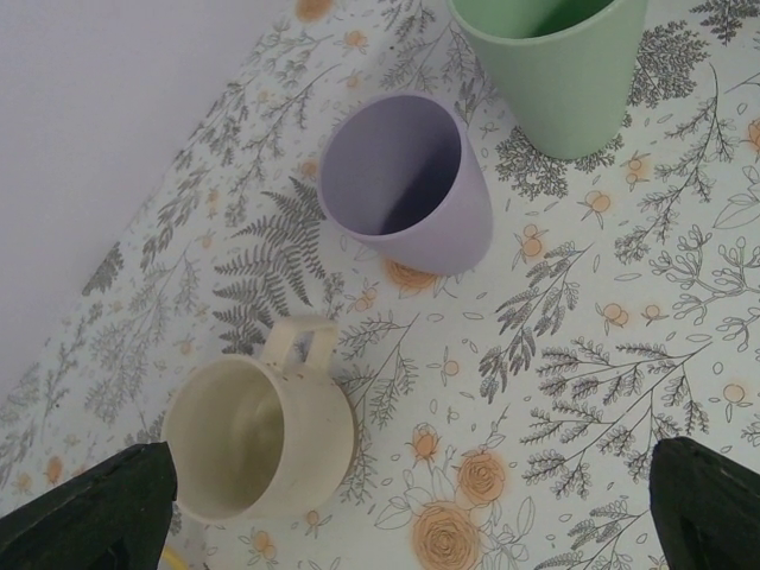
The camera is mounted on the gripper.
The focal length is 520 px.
Q: What move in the plane normal to the approach direction makes the tool tip face the mint-green tumbler at pixel (555, 46) head-on, in cm? Number only. Positive means right and up.
A: +5.9, +7.1
Q: What is the fingertip distance to the lavender tumbler at pixel (401, 195), in cm? Number only.
A: 23.9
Q: How far past the fingertips, in the pointing direction, is the mint-green tumbler at pixel (555, 46), in cm? Number only.
A: 15.5
